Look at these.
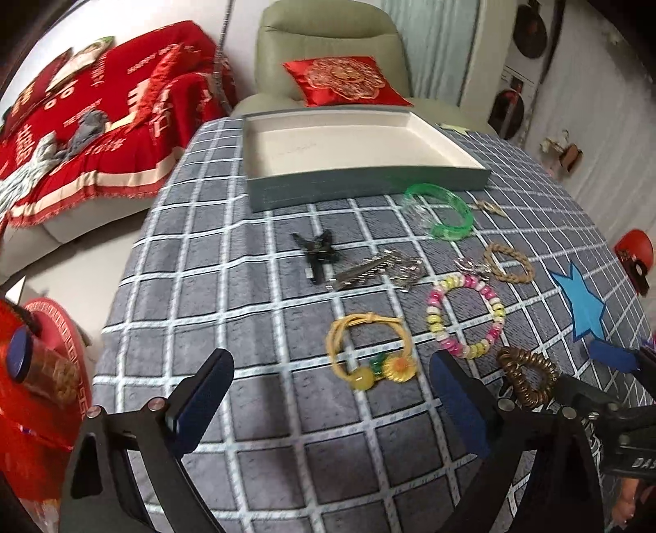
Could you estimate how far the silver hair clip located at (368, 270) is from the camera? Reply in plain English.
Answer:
From the lens, the silver hair clip located at (368, 270) is about 18.2 cm away.
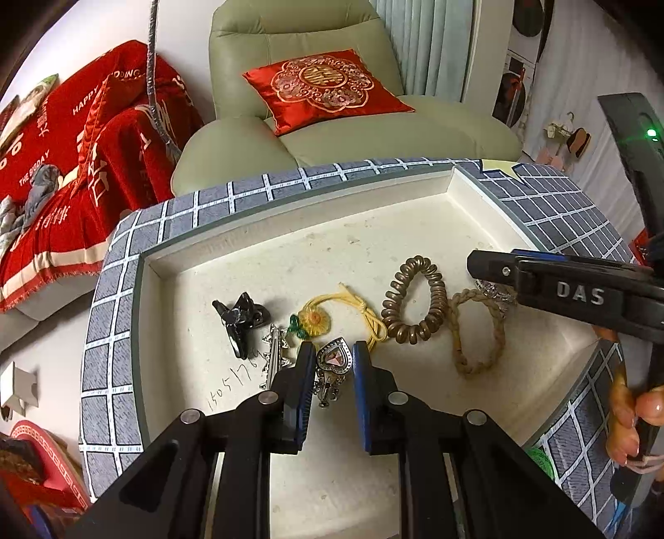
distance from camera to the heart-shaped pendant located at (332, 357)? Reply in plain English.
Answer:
The z-distance from the camera to the heart-shaped pendant located at (332, 357) is 13.0 cm.
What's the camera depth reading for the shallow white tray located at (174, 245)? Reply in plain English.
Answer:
The shallow white tray located at (174, 245) is at a depth of 16.0 cm.
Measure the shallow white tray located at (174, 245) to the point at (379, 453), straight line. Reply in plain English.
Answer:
Measured point to point, the shallow white tray located at (174, 245) and the point at (379, 453) are 18.1 cm apart.
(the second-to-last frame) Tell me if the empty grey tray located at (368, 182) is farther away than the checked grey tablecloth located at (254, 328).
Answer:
Yep.
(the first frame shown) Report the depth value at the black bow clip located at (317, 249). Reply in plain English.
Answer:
As far as I can tell, the black bow clip located at (317, 249) is 17.8 cm from the camera.
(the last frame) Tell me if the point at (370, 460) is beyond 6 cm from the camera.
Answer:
Yep.
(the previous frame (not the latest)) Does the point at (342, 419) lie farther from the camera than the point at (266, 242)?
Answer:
Nope.
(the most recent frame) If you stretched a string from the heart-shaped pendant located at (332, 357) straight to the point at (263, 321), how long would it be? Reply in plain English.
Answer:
The heart-shaped pendant located at (332, 357) and the point at (263, 321) sit about 5.0 cm from each other.
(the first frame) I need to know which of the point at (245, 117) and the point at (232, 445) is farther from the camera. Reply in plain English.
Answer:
Looking at the point at (245, 117) and the point at (232, 445), the one further back is the point at (245, 117).
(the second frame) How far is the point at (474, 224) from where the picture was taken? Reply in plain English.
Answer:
The distance between the lens and the point at (474, 224) is 21.3 cm.
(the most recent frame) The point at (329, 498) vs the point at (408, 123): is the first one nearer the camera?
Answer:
Yep.
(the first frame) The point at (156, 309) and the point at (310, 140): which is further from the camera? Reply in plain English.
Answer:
For the point at (156, 309) versus the point at (310, 140), the deeper object is the point at (310, 140).
